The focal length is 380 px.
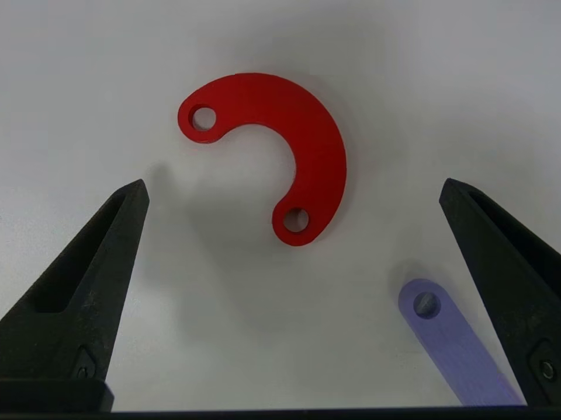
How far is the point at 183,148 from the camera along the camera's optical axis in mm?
144

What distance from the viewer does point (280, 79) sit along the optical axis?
13.7 cm

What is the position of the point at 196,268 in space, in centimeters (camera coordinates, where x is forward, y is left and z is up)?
(14.3, 3.2, -2.2)

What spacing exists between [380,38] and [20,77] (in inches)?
5.58

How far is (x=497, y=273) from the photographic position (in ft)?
0.307

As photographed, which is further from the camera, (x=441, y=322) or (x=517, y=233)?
(x=441, y=322)

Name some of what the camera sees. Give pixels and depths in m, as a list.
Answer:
- lone red C-shaped curve (320,148): 0.138 m
- purple strip (450,344): 0.140 m

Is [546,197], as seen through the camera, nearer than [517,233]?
No

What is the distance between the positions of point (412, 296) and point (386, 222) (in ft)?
0.095

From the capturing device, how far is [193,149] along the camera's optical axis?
144mm

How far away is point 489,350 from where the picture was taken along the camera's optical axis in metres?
0.148

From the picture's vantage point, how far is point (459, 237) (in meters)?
0.113

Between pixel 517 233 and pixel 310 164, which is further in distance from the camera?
pixel 310 164

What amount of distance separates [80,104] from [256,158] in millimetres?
72

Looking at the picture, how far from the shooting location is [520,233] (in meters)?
0.093

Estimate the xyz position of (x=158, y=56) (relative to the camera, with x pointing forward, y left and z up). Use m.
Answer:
(0.144, 0.048, 0.060)

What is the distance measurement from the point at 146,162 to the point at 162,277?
0.147 feet

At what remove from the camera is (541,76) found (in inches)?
5.91
